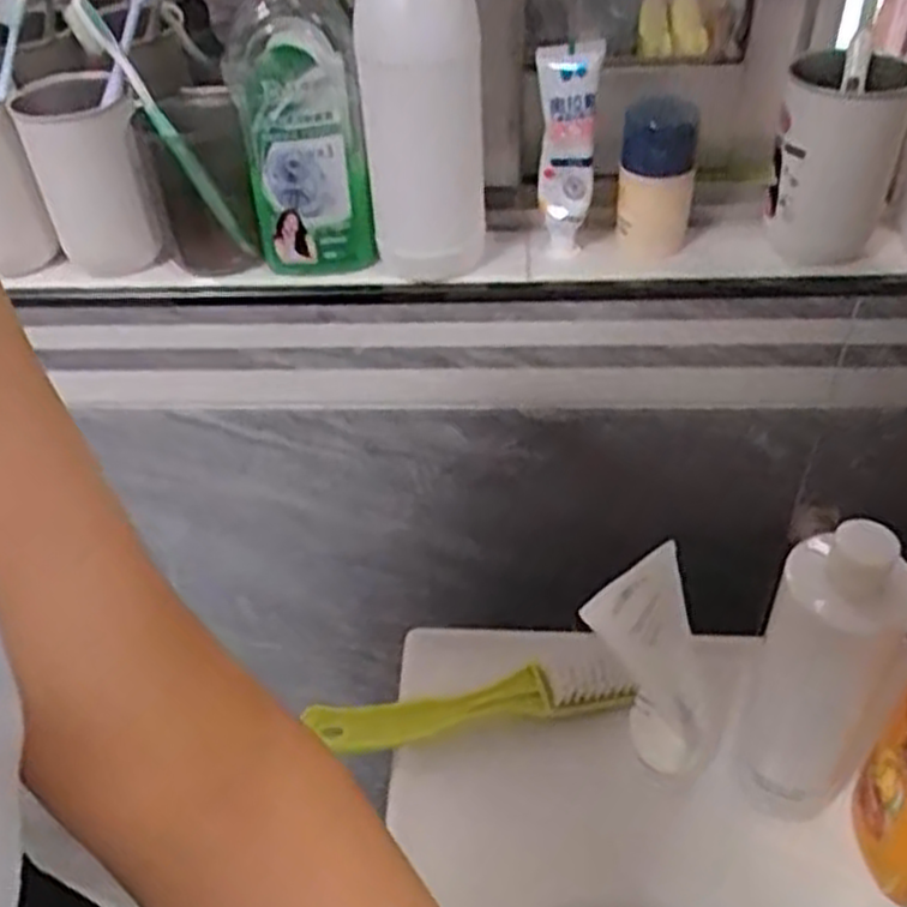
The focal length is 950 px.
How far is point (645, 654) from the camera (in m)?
0.506
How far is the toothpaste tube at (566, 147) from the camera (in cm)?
65.5
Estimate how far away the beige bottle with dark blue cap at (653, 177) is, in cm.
67.8
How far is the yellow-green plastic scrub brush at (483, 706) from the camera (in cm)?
59.2
